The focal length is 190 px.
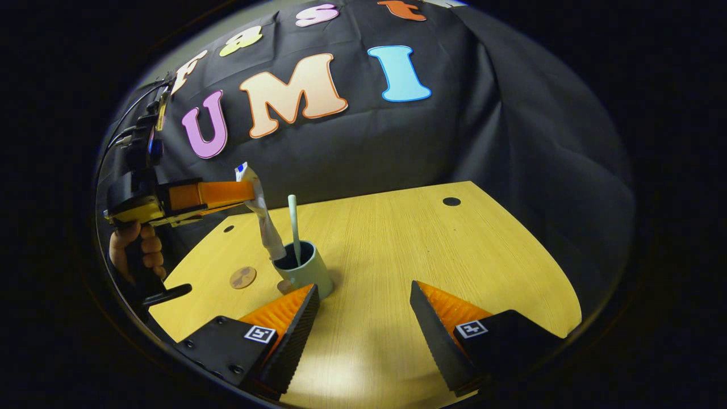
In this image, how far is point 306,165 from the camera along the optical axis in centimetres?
59.2

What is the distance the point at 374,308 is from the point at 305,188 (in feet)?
1.74

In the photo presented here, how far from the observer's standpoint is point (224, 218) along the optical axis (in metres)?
0.68

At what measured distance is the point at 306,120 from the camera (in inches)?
20.00

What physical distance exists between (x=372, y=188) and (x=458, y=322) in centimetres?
58.5

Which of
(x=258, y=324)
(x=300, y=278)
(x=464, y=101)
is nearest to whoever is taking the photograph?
(x=258, y=324)

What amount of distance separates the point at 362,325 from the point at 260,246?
38.4cm

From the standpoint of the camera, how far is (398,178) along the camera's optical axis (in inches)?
24.26

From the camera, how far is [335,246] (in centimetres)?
40.5

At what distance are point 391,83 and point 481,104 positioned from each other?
345mm

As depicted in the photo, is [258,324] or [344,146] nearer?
[258,324]

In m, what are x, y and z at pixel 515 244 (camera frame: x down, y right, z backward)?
(0.083, 0.318, -0.276)

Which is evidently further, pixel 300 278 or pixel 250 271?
pixel 250 271

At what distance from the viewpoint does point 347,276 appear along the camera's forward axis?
1.027 ft

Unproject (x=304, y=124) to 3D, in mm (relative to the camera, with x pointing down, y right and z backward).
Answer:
(-316, -196, -516)

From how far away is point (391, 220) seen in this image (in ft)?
1.53

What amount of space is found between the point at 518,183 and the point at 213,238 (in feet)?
4.18

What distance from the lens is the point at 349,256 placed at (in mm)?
364

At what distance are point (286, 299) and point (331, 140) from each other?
0.55m

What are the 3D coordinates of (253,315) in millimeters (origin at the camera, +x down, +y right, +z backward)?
(79, -74, -83)

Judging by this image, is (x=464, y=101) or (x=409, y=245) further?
(x=464, y=101)

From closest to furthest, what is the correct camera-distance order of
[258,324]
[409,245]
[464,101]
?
1. [258,324]
2. [409,245]
3. [464,101]

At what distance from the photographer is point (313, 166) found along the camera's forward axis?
0.59 meters
